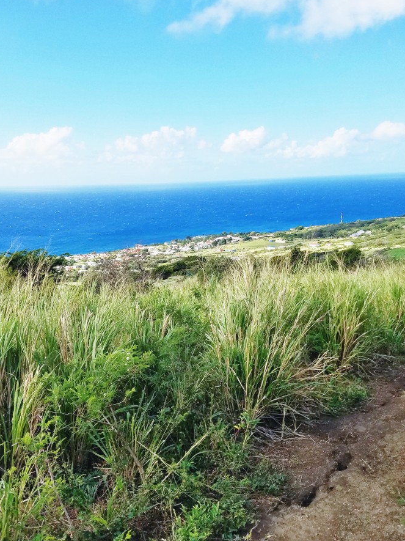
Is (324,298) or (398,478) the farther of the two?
(324,298)

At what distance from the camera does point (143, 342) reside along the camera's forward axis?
3.76 m

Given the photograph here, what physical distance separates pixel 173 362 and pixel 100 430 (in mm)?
822

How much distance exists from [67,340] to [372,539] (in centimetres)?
252

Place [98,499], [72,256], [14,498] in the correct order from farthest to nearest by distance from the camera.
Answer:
[72,256], [98,499], [14,498]

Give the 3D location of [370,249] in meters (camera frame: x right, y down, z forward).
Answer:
(8.75, -1.12, 21.03)

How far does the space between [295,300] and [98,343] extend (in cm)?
263

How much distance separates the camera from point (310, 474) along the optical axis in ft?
9.79

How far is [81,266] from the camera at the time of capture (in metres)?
12.7

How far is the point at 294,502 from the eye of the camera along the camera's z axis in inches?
106

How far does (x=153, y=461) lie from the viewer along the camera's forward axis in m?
2.63

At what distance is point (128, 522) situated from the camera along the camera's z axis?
2.35m

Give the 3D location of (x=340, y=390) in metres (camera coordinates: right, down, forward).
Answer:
(1.38, 1.20, 4.12)

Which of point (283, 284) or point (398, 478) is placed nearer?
point (398, 478)

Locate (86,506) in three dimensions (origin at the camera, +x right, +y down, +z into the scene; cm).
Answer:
(-68, 136, 234)

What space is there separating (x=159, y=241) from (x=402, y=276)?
215 feet

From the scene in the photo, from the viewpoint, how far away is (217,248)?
3027 centimetres

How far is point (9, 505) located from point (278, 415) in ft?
7.78

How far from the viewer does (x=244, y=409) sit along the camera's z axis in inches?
137

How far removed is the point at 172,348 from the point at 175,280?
706 cm

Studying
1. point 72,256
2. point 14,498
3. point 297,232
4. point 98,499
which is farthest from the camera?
point 297,232

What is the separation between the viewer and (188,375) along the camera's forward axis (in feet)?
11.0

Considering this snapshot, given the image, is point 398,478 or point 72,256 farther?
point 72,256
